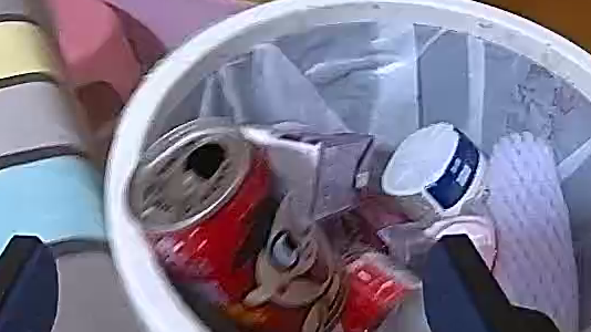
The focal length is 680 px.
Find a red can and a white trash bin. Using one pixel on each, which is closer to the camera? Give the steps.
Red can: pixel (207, 198), depth ≈ 20.7 cm
White trash bin: pixel (379, 58), depth ≈ 35.5 cm
Compare the depths: 20.7 < 35.5
Closer to the camera: red can
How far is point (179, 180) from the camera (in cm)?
22.0
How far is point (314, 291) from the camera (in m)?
0.23
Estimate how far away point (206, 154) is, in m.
0.23
